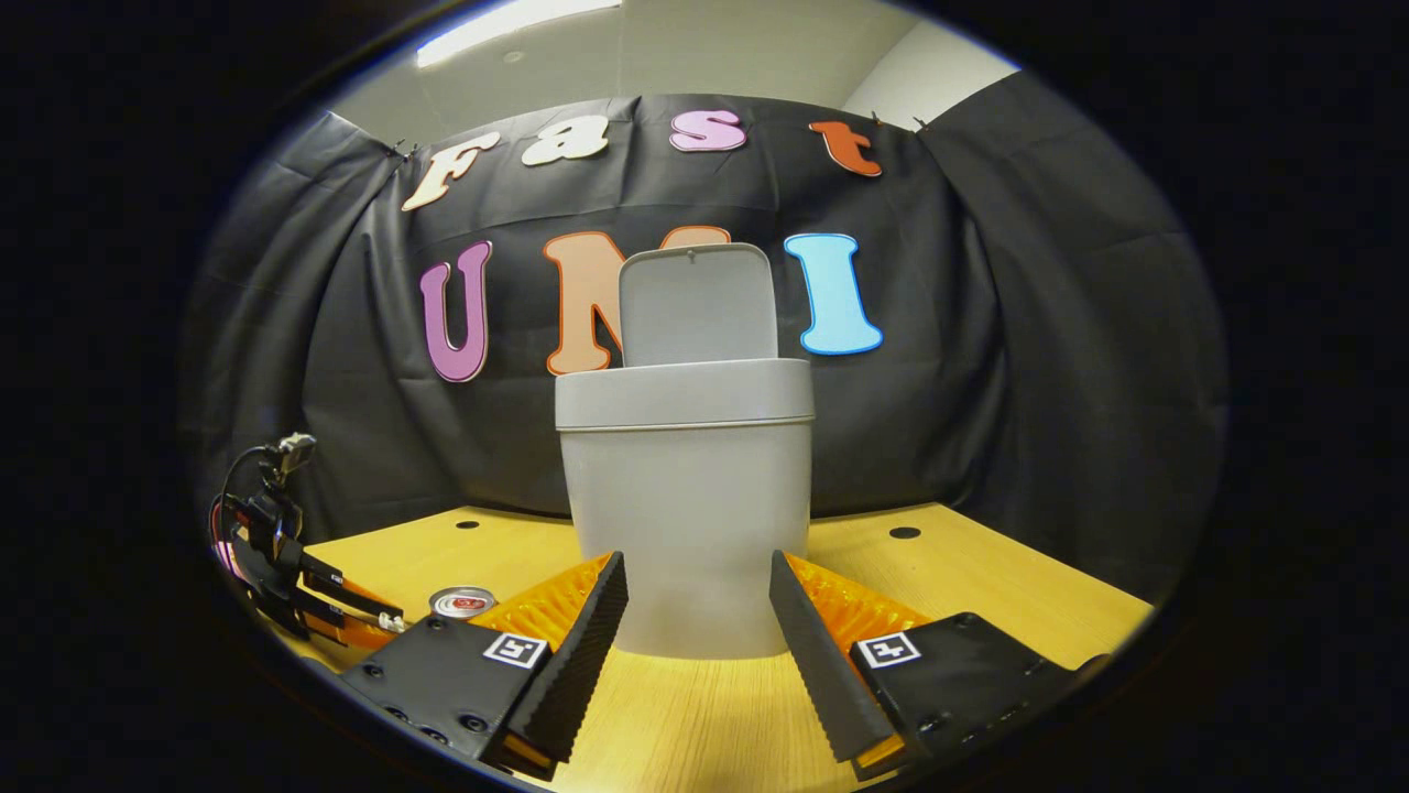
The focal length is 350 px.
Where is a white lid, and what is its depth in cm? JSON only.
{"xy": [711, 392], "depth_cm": 22.7}
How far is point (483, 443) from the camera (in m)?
0.649
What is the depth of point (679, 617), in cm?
25.0
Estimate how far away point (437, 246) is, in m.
0.562
